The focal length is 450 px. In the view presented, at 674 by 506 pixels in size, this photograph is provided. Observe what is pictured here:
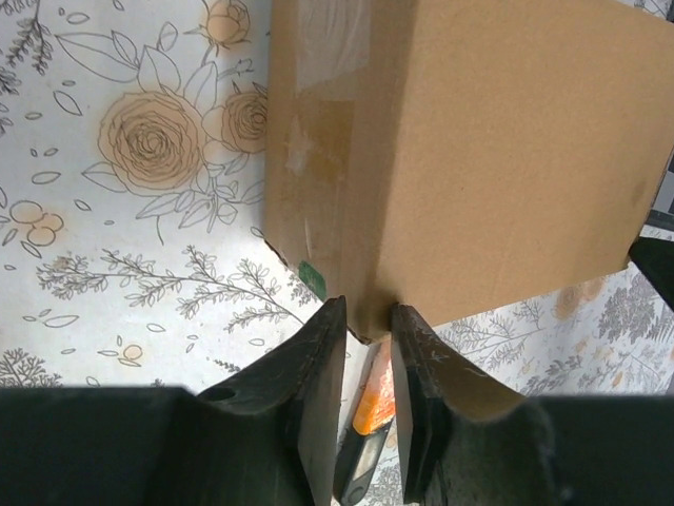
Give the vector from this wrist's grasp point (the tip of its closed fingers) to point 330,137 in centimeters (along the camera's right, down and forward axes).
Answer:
(-1.3, -5.8, 0.2)

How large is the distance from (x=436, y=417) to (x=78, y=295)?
174mm

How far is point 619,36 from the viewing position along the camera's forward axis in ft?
0.51

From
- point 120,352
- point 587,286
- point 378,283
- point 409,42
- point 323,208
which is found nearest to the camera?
point 409,42

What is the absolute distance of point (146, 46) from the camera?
17.5 cm

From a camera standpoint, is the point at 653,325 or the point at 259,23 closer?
the point at 259,23

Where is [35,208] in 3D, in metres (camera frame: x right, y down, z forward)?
(-0.109, -0.016, 0.173)

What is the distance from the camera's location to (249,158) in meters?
0.21

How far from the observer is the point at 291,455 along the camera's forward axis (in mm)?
63

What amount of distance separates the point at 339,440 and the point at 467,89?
24.3 cm

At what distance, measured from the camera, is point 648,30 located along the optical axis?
6.48 inches

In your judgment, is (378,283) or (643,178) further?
(643,178)

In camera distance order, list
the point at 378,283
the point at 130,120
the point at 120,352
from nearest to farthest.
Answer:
the point at 378,283 < the point at 130,120 < the point at 120,352

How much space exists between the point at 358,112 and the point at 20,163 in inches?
4.81

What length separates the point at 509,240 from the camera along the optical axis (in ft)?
0.54

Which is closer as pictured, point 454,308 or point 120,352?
point 454,308

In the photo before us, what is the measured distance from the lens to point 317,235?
0.544 feet

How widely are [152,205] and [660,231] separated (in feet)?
1.56

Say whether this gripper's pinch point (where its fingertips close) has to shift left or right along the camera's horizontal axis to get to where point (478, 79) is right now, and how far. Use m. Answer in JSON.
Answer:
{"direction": "right", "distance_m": 0.031}

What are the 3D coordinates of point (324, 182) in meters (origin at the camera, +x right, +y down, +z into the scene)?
(-0.004, -0.024, 0.157)

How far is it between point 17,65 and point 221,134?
70mm

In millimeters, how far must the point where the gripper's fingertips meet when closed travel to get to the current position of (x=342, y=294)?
11

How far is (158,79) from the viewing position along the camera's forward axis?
0.592ft

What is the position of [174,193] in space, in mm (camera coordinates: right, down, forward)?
(-68, -25, 196)

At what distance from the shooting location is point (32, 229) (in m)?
0.17

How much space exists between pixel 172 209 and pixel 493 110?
0.14m

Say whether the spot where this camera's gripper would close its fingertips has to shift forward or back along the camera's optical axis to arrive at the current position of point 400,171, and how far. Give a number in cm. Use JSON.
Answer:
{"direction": "back", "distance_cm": 2.2}
